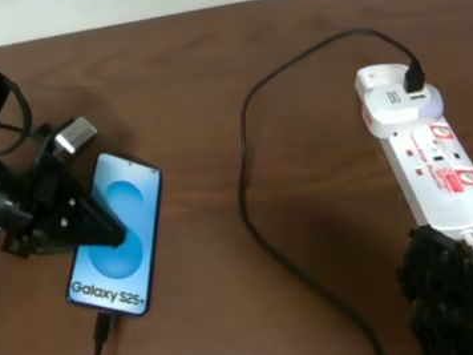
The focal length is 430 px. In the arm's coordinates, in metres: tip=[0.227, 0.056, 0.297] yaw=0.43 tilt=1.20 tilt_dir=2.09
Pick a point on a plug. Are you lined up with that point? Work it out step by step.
Plug: pixel (409, 93)
Where the gripper would land if it went straight down: below the image
Gap right in the image ≈ 0.178 m
Gap up in the image ≈ 0.270 m
Image right, in the arm's axes = (cos(yaw), sin(yaw)) = (cos(0.43), sin(0.43)) = (0.909, 0.417)
Image up, in the arm's axes = (-sin(yaw), cos(yaw)) = (-0.417, 0.909)
Move = gap right * image right + gap up * image up = 0.178 * (0.909, 0.417) + 0.270 * (-0.417, 0.909) = (0.049, 0.320) m
Target = tip + move = (0.227, 0.056) + (0.049, 0.320) = (0.276, 0.376) m
Length of the move = sqrt(0.049^2 + 0.320^2) = 0.324 m
Lined up (within 0.02 m)? 0.324 >= 0.02, so no
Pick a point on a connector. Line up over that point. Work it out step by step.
Connector: pixel (101, 331)
Where the gripper would land if it went straight down: below the image
Gap right in the image ≈ -0.137 m
Gap up in the image ≈ 0.087 m
Image right, in the arm's axes = (cos(yaw), sin(yaw)) = (cos(0.43), sin(0.43)) = (0.909, 0.417)
Image up, in the arm's axes = (-sin(yaw), cos(yaw)) = (-0.417, 0.909)
Move = gap right * image right + gap up * image up = -0.137 * (0.909, 0.417) + 0.087 * (-0.417, 0.909) = (-0.161, 0.022) m
Target = tip + move = (0.227, 0.056) + (-0.161, 0.022) = (0.066, 0.078) m
Length of the move = sqrt((-0.161)^2 + 0.022^2) = 0.162 m
Lined up before moving (within 0.02 m)? 0.162 >= 0.02, so no
